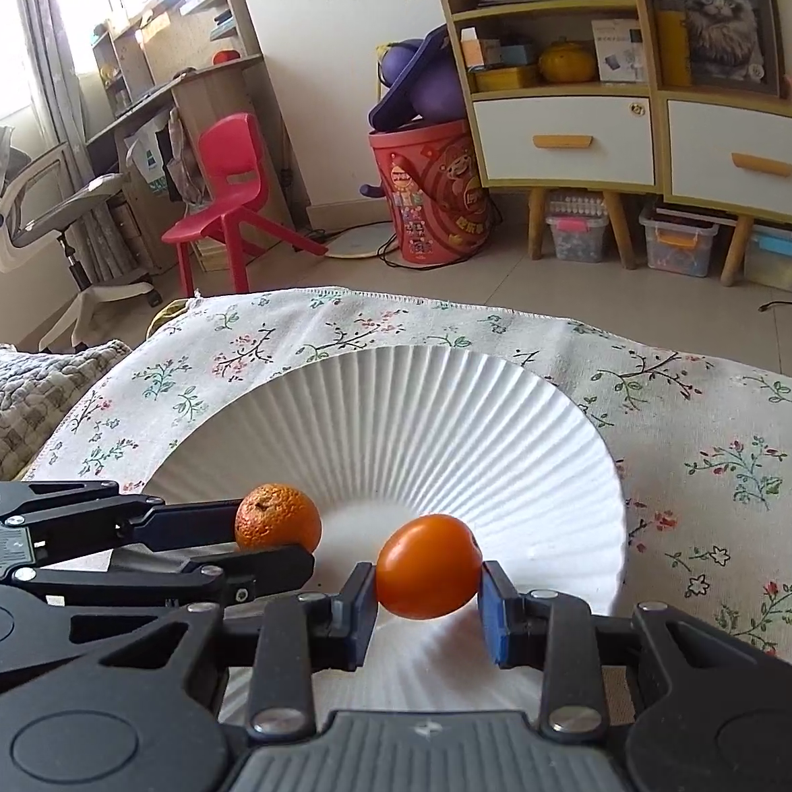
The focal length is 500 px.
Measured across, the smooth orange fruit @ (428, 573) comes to three centimetres.
